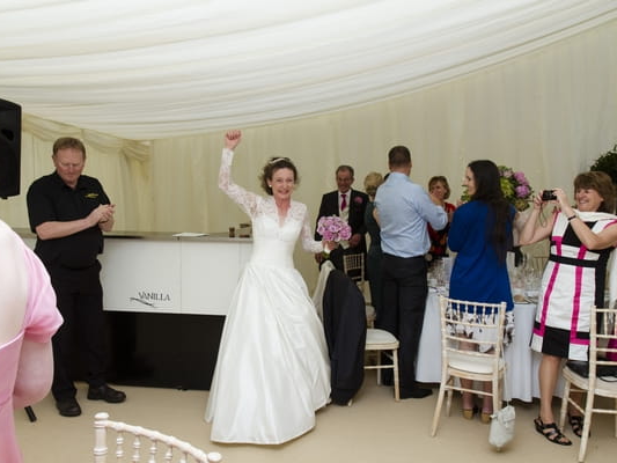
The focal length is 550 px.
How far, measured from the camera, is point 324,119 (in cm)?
746

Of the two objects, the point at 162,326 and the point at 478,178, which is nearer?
the point at 478,178

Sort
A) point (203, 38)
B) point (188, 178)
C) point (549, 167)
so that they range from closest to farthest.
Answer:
point (203, 38)
point (549, 167)
point (188, 178)

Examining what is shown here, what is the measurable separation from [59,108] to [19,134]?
1458 mm

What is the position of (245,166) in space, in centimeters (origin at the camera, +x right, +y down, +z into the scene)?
(-91, -95, 799)

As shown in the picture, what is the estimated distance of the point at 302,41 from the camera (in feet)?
10.8

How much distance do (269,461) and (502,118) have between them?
4.47 m

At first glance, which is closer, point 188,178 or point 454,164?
point 454,164

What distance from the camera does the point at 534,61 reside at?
5625mm

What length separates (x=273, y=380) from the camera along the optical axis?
3348 millimetres

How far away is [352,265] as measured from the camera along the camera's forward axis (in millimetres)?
5412

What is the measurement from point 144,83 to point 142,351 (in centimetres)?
202

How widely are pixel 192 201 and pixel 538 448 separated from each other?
252 inches

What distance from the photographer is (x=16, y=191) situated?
3299mm

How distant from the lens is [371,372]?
15.5 feet

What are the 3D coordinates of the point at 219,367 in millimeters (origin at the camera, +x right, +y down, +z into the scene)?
(-573, 874, 3526)

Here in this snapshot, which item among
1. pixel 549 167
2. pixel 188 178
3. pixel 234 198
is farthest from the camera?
pixel 188 178

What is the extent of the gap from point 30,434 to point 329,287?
215 cm

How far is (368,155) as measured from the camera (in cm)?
718

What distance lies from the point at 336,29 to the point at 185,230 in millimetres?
5877

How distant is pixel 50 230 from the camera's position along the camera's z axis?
353 centimetres

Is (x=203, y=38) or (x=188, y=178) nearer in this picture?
(x=203, y=38)

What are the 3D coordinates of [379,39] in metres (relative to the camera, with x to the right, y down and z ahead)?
(0.45, -1.22, 3.51)
